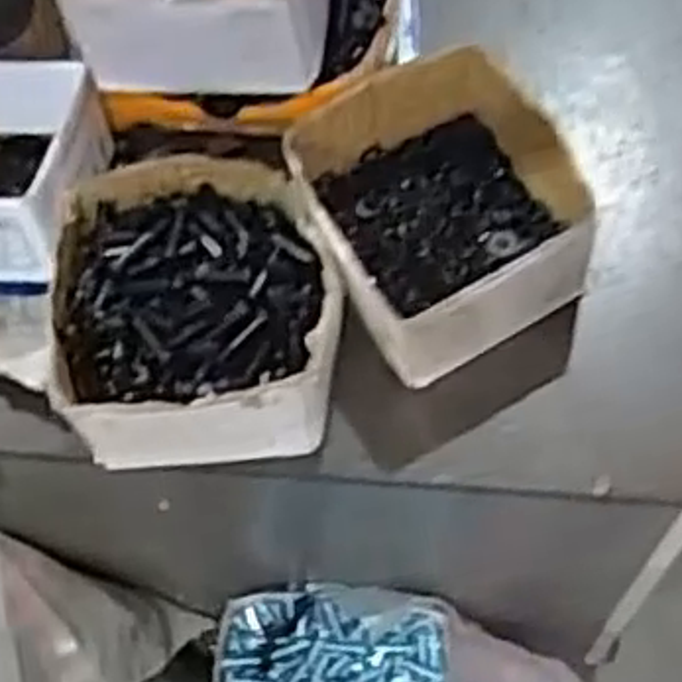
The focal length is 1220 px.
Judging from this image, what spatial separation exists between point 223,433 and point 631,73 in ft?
1.146

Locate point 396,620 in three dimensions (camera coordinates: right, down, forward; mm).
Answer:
(42, 216, 926)

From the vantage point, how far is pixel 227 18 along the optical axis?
2.056ft

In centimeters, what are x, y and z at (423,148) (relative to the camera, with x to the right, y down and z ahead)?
(4.9, -11.0, 73.6)

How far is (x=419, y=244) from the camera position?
716 millimetres

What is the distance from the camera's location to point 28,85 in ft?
2.394

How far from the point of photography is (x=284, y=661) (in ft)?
3.011

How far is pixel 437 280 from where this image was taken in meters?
0.699

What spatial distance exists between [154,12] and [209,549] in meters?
0.489

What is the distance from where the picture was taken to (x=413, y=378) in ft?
2.226

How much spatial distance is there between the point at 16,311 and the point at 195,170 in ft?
0.404

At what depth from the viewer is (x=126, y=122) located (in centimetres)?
74.1

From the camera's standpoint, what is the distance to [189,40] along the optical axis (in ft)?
2.107

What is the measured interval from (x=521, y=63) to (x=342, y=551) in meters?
0.380

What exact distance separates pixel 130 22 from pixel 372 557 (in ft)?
1.513

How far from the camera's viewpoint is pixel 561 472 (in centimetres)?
128.9

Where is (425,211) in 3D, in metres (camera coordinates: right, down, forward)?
(0.050, -0.074, 0.728)

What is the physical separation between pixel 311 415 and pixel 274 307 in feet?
0.197
